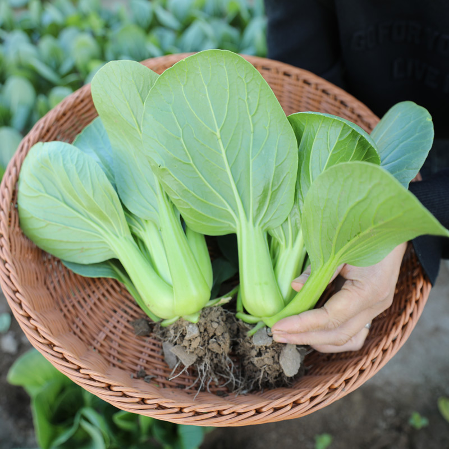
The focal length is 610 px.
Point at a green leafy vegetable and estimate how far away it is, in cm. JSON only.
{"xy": [225, 160], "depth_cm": 45.8}
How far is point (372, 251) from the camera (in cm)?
40.8
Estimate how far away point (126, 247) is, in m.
0.503
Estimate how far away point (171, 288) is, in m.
0.486
